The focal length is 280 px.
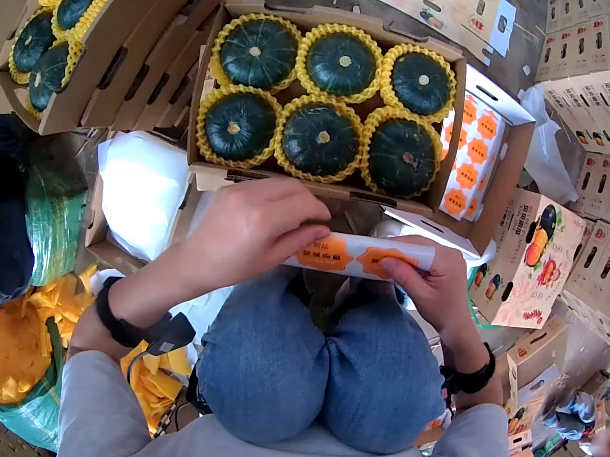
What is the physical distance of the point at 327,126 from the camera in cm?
29.3

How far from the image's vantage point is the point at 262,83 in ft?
0.965

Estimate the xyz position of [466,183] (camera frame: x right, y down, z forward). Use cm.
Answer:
(36.7, -10.6, 54.6)

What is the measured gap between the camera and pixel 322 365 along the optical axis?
0.229 meters

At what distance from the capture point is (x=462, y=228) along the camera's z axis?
597 millimetres

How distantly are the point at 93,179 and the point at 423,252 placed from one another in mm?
800

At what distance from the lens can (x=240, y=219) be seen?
20.0 centimetres

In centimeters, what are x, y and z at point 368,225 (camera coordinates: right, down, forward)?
(13.8, -0.7, 59.4)

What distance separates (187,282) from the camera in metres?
0.208

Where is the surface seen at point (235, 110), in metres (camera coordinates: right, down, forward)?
(-0.078, -0.134, 0.285)

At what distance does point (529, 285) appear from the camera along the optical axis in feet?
1.516

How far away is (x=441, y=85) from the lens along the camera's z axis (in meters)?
0.270

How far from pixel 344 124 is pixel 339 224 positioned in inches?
13.10

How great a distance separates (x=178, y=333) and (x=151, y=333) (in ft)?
0.102

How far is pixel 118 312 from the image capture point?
8.43 inches

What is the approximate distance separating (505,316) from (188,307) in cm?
78.4

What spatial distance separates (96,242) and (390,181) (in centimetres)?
74.5

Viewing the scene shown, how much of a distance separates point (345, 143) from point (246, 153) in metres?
0.114
